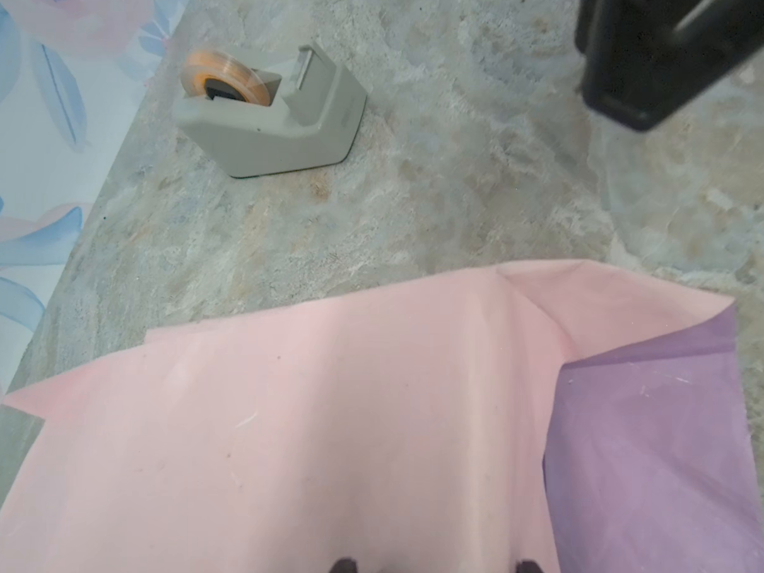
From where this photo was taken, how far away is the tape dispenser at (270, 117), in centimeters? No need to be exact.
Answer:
approximately 24 cm
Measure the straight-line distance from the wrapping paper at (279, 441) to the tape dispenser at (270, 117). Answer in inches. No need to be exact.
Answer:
approximately 8 in
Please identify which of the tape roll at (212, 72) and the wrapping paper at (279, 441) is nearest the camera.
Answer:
the wrapping paper
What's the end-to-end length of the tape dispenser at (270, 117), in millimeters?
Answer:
approximately 120 mm
